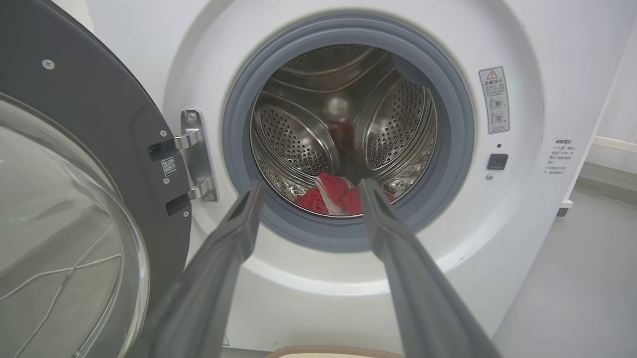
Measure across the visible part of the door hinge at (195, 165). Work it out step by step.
Physical span ≈ 12.6 cm
Opposite edges: (185, 110), (201, 198)
Apparent span = √((201 − 185)² + (198 − 110)²) = 89 px
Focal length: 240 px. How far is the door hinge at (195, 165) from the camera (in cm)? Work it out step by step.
Depth = focal length × physical span / apparent span = 240 × 12.6 / 89 = 34.0 cm
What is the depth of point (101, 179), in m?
0.22
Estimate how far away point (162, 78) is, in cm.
29.5
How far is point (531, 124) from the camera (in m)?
0.29
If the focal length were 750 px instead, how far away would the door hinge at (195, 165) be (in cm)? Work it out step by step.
Depth = focal length × physical span / apparent span = 750 × 12.6 / 89 = 106.2 cm
